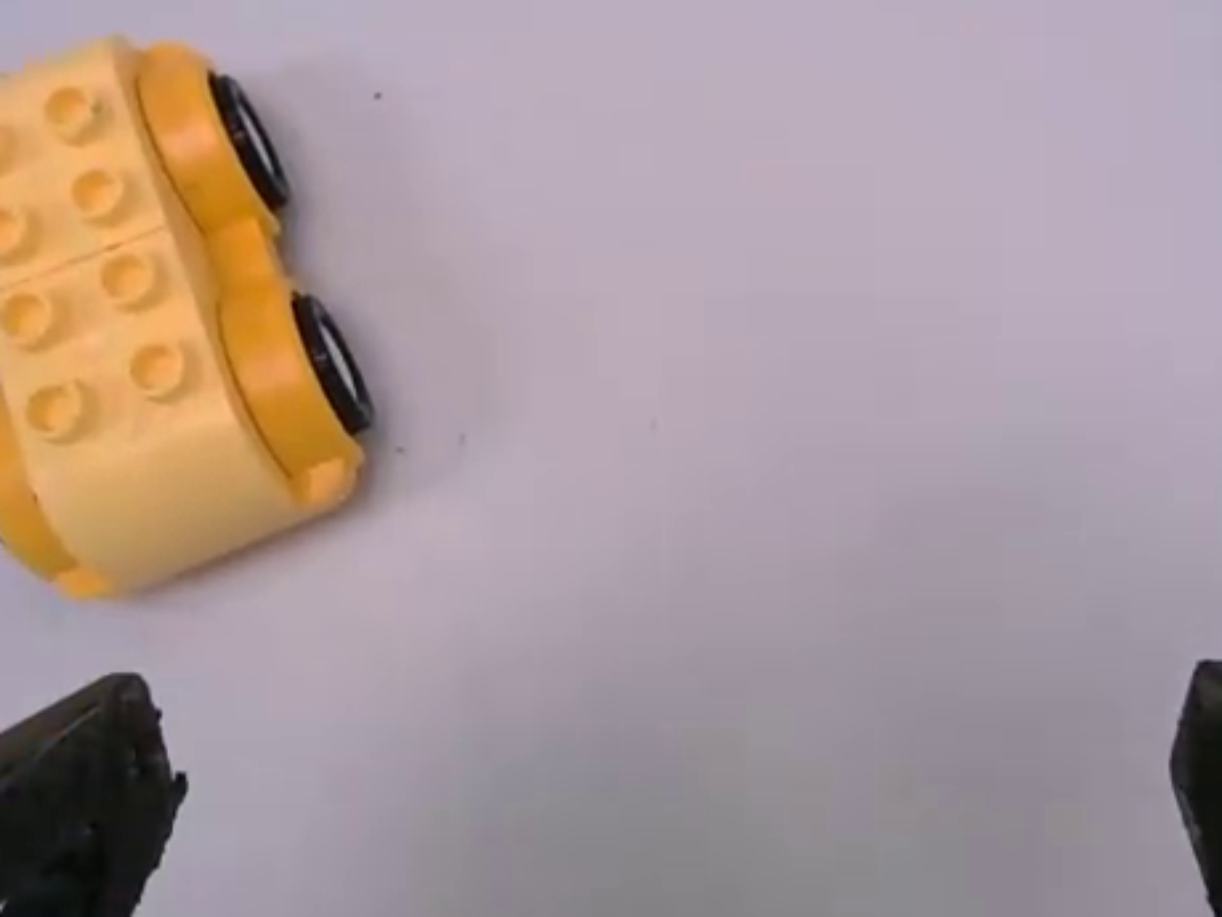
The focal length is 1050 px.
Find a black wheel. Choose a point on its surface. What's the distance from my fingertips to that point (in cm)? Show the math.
Where the fingertips would meet: pixel (672, 729), depth ≈ 9.5 cm
Black wheel: pixel (264, 168), depth ≈ 19.4 cm
Forward = object depth - fingertip depth = 19.4 - 9.5 = 9.9 cm
Right of the fingertips ≈ -7.5 cm
Down from the fingertips ≈ -6.8 cm
Distance = √(forward² + right² + down²) = √(9.9² + (-7.5)² + (-6.8)²) = 14.2 cm
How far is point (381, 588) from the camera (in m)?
0.19
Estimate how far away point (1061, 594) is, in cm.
19.2
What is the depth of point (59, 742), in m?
0.08
